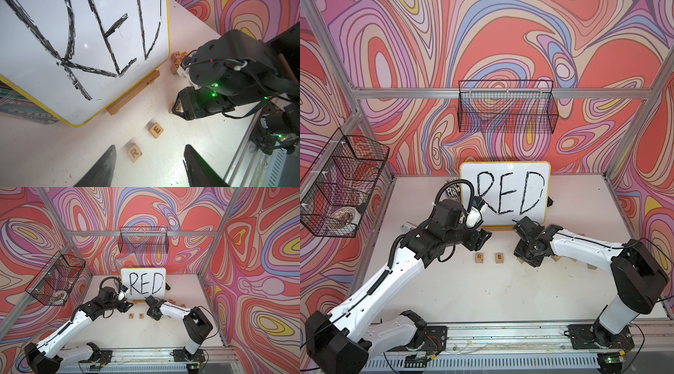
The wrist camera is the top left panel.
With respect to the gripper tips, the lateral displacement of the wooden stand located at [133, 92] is 1.9 inches to the left.
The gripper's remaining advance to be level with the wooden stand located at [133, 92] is 8.1 inches.
